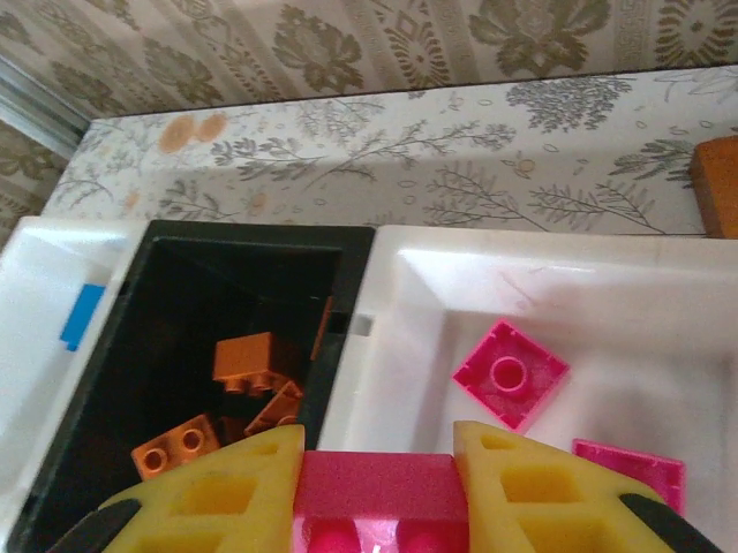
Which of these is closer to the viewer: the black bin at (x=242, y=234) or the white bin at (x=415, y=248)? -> the white bin
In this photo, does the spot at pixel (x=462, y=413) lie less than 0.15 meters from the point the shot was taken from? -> nope
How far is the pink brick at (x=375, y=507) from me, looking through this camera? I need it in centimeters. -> 7.2 centimeters
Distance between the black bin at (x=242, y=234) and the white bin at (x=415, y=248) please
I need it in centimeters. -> 7.6 centimeters
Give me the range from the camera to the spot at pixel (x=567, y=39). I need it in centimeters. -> 23.5 centimeters
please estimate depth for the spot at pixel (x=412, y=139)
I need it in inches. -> 10.5 inches
